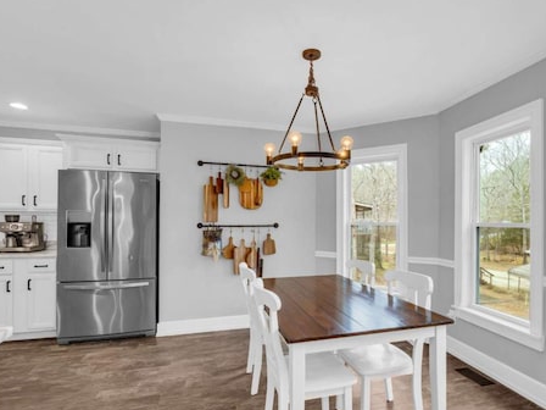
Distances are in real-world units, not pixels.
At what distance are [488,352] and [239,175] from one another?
10.1ft

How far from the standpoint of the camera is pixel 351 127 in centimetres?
430

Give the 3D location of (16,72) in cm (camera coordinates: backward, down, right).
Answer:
(-310, -106, -206)

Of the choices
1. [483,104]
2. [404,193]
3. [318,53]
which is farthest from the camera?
[404,193]

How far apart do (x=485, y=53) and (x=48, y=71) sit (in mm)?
3376

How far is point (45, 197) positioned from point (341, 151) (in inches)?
148

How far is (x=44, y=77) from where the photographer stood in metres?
3.18

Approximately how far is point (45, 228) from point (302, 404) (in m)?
4.17

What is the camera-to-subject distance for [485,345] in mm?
2752

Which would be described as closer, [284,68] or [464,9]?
[464,9]

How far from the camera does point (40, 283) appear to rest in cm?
401

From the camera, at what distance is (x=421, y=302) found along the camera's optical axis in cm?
221

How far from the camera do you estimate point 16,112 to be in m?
4.19

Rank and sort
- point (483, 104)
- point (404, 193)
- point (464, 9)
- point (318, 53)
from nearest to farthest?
1. point (464, 9)
2. point (318, 53)
3. point (483, 104)
4. point (404, 193)

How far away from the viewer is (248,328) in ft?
13.7

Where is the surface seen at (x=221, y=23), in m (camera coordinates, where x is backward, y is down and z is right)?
(-2.23, -1.10, -0.30)

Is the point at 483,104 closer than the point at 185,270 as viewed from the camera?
Yes

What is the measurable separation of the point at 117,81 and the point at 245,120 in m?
1.43

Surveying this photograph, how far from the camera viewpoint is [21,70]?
305cm

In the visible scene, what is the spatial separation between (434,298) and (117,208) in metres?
3.56

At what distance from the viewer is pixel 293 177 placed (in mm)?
4475

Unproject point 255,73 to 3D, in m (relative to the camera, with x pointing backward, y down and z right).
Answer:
(-2.92, -1.06, -0.13)

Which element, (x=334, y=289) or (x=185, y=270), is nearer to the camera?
(x=334, y=289)
